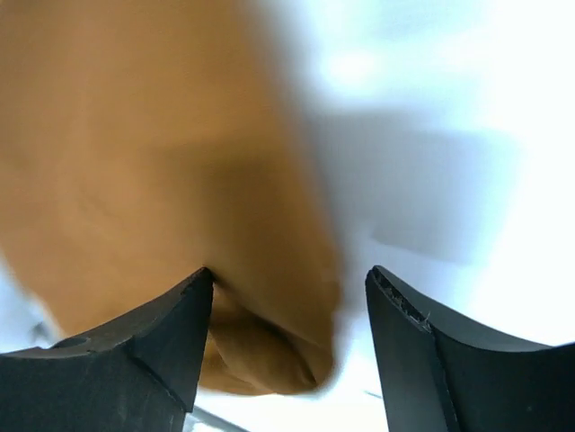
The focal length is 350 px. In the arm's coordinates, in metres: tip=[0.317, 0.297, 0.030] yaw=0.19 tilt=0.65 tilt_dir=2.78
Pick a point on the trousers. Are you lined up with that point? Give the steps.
Trousers: pixel (162, 180)
Where the gripper would land if lowered vertically: (316, 244)
Gap right in the picture ≈ -0.069 m
Gap up in the picture ≈ 0.028 m
Picture right, in the arm's axes = (cos(yaw), sin(yaw)) = (cos(0.19), sin(0.19)) = (0.982, 0.189)
Picture up, in the arm's axes = (-sin(yaw), cos(yaw)) = (-0.189, 0.982)
Move = gap right * picture right + gap up * picture up = -0.069 * (0.982, 0.189) + 0.028 * (-0.189, 0.982) = (-0.073, 0.014) m
New position = tip + move = (0.317, 0.297) + (-0.073, 0.014) = (0.244, 0.311) m
Distance to move = sqrt((-0.073)^2 + 0.014^2) = 0.074 m
Lined up (within 0.02 m)? 0.074 >= 0.02, so no
